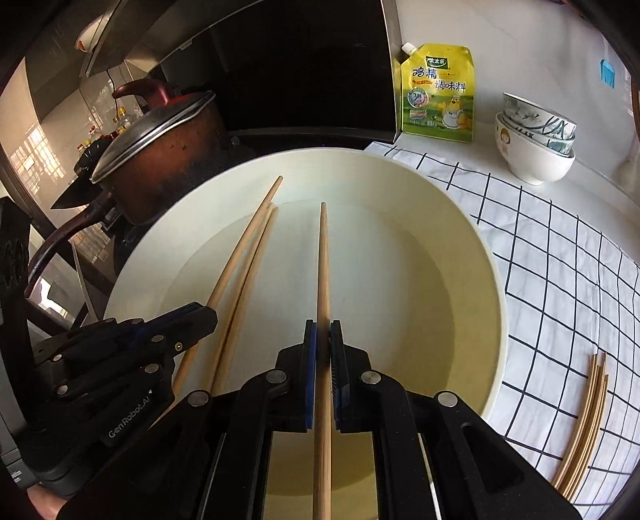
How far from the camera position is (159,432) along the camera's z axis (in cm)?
4.8

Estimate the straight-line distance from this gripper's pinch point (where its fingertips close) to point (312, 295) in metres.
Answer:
0.06

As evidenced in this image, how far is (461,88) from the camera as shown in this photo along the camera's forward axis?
10.08 inches

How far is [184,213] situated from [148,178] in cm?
5.7

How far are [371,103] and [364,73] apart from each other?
0.05m

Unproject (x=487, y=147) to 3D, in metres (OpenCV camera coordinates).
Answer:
(0.276, -0.208, 0.301)

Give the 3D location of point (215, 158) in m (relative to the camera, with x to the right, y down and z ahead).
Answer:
(-0.119, -0.130, 0.238)

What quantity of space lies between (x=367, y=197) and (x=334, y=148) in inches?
2.08

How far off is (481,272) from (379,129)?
33.2 centimetres

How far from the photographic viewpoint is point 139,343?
0.09m

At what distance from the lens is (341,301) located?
7.00 inches

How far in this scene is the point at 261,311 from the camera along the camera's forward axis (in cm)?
18.5

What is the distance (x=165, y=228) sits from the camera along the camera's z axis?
0.673 feet

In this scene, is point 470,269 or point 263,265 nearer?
point 470,269

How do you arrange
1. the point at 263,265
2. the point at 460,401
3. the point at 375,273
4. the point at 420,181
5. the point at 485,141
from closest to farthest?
the point at 460,401
the point at 420,181
the point at 375,273
the point at 263,265
the point at 485,141

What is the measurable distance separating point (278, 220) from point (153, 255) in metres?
0.13

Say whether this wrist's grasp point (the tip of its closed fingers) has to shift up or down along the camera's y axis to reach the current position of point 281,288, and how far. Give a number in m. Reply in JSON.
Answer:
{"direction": "up", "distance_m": 0.024}

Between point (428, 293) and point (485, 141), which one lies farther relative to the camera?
point (485, 141)

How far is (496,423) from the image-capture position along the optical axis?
0.12 metres

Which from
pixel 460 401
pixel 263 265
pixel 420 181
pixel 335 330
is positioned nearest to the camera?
pixel 460 401

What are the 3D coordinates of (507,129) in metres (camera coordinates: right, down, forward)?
(0.239, -0.184, 0.205)

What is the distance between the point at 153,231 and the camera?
196 millimetres

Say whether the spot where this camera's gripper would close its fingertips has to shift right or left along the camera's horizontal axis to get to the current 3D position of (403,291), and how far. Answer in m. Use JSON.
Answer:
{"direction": "right", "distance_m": 0.058}

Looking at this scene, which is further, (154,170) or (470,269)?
(154,170)

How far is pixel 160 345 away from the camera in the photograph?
9.5 cm

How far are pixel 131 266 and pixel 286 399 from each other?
203 millimetres

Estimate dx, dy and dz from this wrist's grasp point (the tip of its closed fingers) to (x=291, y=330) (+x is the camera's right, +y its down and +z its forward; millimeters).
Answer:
(-23, 5, 43)
